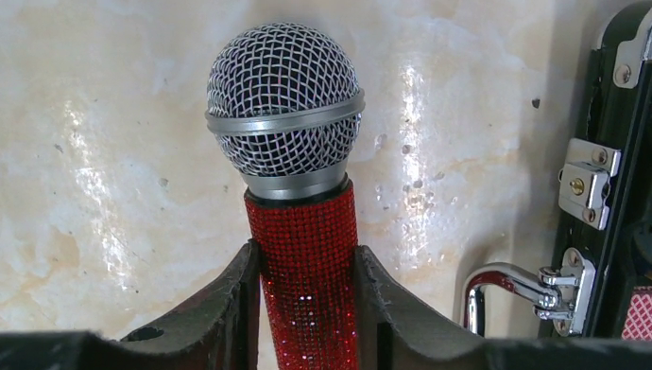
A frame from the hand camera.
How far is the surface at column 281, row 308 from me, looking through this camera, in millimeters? 141 mm
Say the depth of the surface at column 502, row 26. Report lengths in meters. 0.155 m
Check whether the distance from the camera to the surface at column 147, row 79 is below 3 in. Nope
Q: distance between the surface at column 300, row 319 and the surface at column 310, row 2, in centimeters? 11.4 cm
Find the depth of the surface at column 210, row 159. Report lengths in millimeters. 167 mm
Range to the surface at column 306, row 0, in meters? 0.151 m
